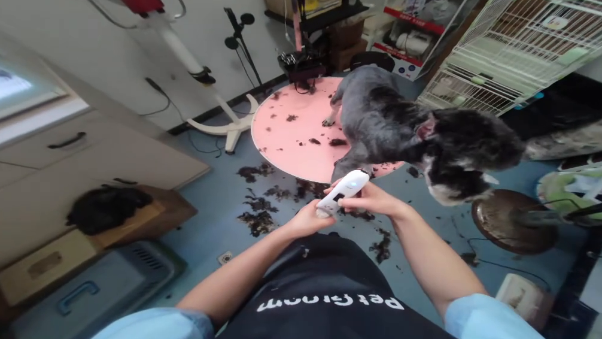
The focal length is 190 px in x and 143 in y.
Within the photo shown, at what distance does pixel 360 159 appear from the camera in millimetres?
387

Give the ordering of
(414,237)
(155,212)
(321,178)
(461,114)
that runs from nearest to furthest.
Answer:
(461,114) < (414,237) < (321,178) < (155,212)

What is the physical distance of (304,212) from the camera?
1.366 feet

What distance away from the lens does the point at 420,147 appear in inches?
11.16

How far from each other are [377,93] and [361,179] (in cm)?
27.7

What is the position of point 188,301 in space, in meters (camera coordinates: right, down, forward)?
(-0.167, 0.265, 0.311)

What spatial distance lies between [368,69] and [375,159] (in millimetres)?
338

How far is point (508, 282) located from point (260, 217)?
172.4cm

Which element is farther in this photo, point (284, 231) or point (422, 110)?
point (284, 231)

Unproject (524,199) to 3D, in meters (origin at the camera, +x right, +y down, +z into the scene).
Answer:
(1.770, 0.317, 1.295)

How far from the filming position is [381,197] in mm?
316

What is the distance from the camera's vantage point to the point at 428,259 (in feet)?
0.947

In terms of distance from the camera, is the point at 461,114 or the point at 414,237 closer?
the point at 461,114

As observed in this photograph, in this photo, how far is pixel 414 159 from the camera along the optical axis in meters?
0.306

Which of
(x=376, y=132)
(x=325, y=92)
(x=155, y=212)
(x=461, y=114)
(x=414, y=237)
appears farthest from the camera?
(x=155, y=212)

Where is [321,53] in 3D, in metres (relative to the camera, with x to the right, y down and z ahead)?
(0.176, -1.247, 1.530)

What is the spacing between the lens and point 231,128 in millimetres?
1601

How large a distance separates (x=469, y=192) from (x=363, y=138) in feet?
0.715

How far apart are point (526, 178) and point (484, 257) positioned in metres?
1.076

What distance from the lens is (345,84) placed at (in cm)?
50.5

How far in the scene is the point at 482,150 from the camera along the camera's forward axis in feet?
0.701

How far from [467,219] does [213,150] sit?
2208 millimetres

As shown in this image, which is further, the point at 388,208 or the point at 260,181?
the point at 260,181
